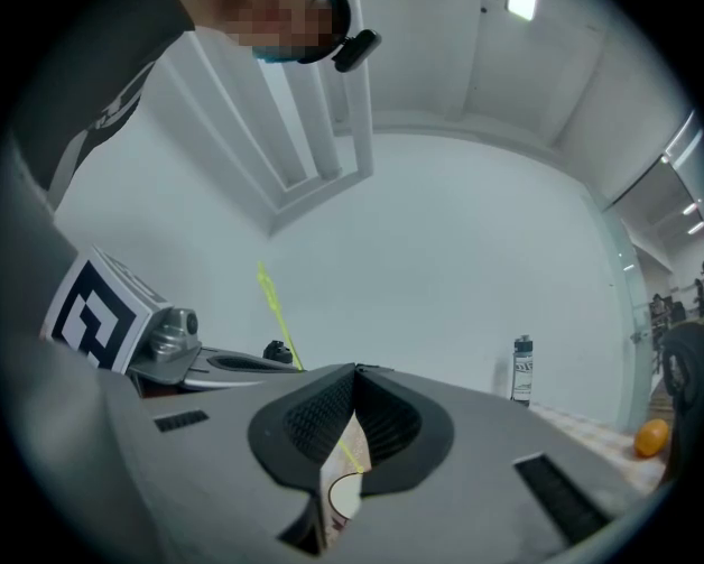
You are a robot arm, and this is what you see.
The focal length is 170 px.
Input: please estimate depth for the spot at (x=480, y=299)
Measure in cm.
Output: approximately 59.0 centimeters
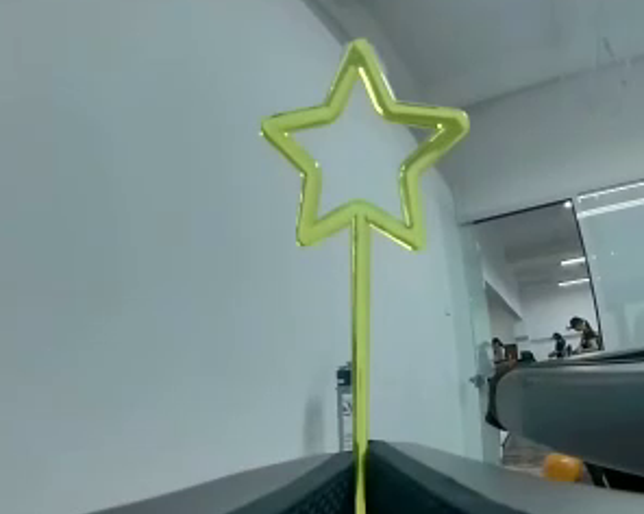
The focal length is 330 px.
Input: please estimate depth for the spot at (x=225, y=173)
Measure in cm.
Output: approximately 73.7 centimeters
